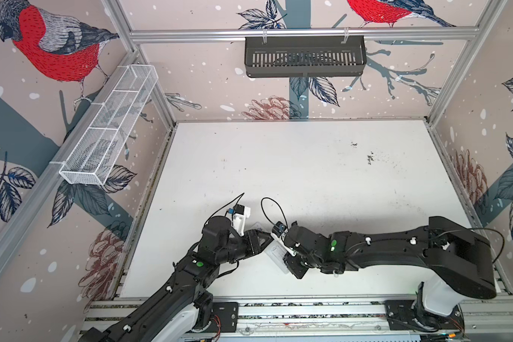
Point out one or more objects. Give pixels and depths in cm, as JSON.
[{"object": "white wire mesh basket", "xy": [92, 157], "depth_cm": 72.9}]
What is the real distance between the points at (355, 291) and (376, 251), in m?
0.34
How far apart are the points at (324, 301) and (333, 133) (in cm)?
66.9
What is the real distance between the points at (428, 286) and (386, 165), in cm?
52.8
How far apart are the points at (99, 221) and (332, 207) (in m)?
0.74
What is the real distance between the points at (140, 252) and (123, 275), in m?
0.08
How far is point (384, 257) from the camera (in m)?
0.53
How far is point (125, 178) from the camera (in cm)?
97.0
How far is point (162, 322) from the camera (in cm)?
51.1
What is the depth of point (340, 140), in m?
1.17
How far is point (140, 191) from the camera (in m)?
1.07
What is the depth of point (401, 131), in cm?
120.5
